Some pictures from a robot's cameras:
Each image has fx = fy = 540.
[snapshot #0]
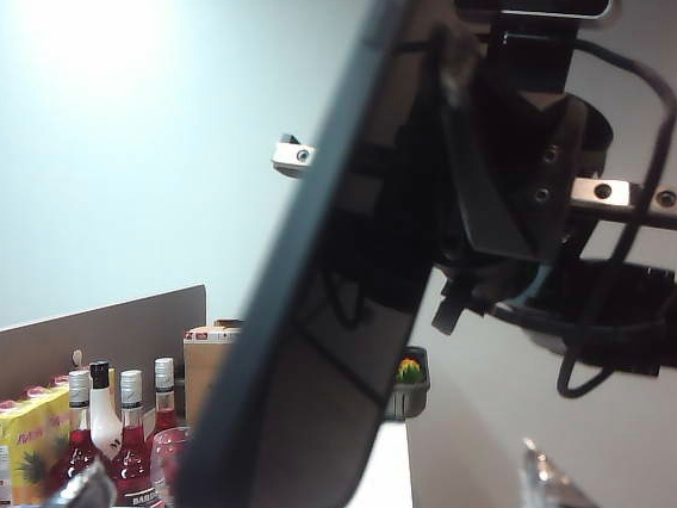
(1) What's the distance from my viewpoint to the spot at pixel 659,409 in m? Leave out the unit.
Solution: 1.99
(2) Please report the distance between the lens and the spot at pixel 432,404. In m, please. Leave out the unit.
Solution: 2.12
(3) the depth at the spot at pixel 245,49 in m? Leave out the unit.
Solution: 1.86
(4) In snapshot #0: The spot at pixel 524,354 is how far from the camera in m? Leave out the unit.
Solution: 2.06
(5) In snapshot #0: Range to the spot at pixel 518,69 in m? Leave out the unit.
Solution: 0.24
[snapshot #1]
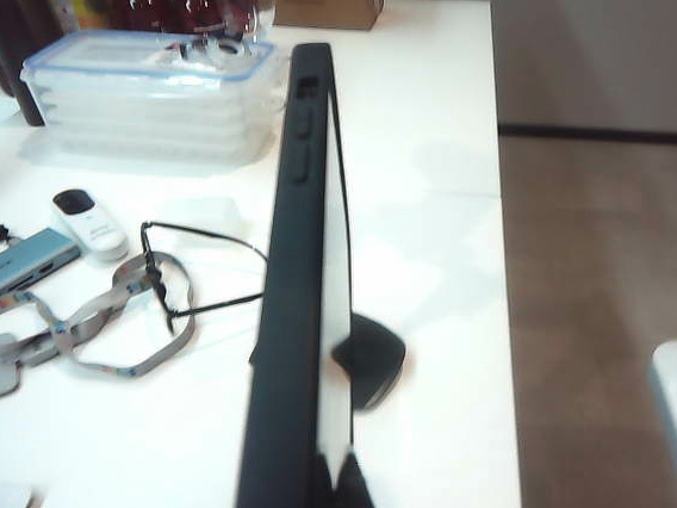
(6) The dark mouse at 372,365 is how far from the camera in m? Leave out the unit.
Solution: 0.41
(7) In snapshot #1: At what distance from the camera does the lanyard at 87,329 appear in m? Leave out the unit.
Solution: 0.48
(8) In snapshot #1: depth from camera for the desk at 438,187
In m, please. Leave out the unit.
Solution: 0.65
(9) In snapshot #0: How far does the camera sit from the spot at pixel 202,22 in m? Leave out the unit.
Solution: 1.87
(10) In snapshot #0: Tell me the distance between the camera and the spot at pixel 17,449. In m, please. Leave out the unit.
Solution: 0.86
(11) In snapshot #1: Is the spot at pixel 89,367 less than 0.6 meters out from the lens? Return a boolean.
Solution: True
